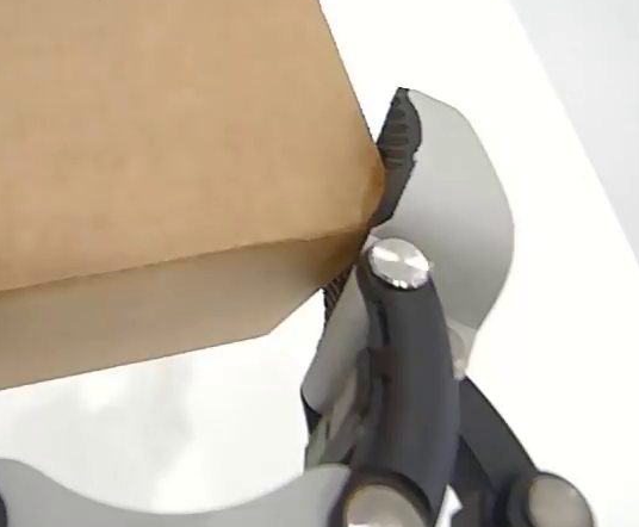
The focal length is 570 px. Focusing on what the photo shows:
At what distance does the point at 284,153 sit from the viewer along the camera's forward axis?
0.303 feet

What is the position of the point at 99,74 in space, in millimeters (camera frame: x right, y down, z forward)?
(-35, -29, 84)

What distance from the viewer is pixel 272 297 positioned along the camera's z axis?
0.120m

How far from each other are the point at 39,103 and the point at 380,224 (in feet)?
0.183

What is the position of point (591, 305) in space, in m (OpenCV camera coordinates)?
(0.165, 0.025, 0.411)

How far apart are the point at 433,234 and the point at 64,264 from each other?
54 mm

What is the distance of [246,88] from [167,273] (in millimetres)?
33

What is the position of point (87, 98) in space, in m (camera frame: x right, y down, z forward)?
(-0.037, -0.025, 0.082)

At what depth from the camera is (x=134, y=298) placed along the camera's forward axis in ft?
0.307

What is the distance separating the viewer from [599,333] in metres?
0.407

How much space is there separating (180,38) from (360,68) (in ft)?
1.076

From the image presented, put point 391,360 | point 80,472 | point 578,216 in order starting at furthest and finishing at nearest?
point 578,216 → point 80,472 → point 391,360

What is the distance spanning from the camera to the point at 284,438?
0.317 metres

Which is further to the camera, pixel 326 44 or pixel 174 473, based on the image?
pixel 174 473

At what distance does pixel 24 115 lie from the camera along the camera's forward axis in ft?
0.256

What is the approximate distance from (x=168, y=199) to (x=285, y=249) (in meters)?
0.020

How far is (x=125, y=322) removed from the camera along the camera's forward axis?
0.107 metres

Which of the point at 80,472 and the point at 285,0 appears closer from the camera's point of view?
the point at 285,0

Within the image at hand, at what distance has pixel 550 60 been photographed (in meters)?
1.479

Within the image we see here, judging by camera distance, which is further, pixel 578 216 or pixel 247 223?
pixel 578 216

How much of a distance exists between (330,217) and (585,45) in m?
1.670

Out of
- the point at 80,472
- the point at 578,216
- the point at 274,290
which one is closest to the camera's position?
the point at 274,290

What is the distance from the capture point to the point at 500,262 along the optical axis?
0.095 m
